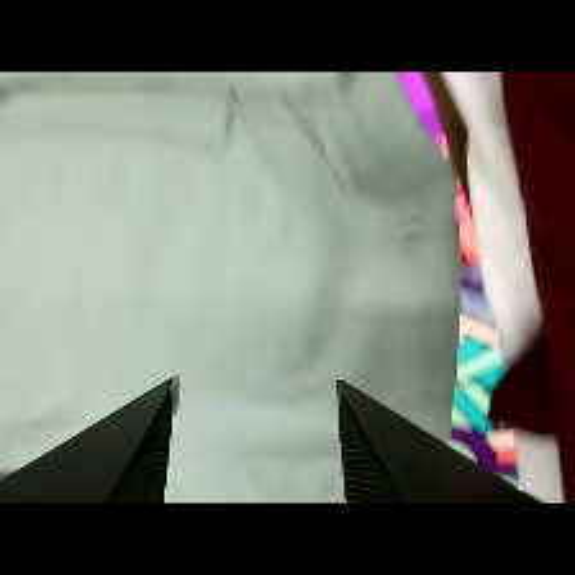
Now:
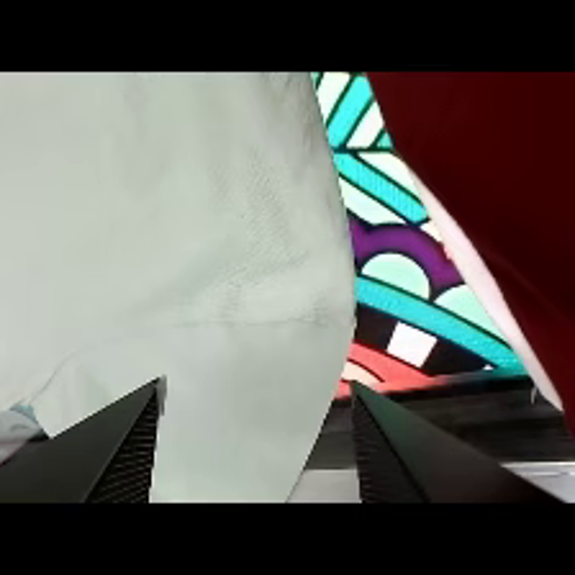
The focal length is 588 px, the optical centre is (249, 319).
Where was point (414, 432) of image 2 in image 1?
on the gripper
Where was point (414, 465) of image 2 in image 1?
on the gripper
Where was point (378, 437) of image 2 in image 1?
on the gripper
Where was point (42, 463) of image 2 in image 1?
on the gripper
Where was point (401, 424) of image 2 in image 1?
on the gripper
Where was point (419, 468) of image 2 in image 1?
on the gripper
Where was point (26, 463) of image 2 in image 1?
on the gripper
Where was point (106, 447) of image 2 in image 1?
on the gripper
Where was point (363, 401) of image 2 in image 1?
on the gripper
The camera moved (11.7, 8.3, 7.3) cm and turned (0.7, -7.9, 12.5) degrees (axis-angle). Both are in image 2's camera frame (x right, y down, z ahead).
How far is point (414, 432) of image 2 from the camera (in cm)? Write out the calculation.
Match in image 1: it moves with the camera, so can't triangulate
Depth ≈ 13.1 cm
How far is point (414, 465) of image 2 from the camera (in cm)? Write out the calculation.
Match in image 1: it moves with the camera, so can't triangulate
Depth ≈ 12.0 cm
